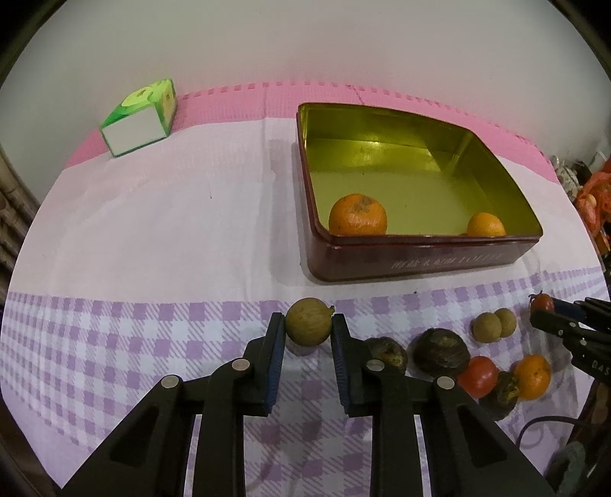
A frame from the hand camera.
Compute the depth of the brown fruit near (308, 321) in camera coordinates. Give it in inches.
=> I'd estimate 4.3 in.
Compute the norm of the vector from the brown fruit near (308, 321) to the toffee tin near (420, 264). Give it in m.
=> Straight line: 0.092 m.
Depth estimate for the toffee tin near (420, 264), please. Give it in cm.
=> The camera is 15.0 cm from the toffee tin near (420, 264).
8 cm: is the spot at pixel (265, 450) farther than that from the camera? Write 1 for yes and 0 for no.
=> 1
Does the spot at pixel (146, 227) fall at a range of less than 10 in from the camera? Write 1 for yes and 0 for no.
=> 1
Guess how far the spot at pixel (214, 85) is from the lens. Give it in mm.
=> I'd say 327 mm.
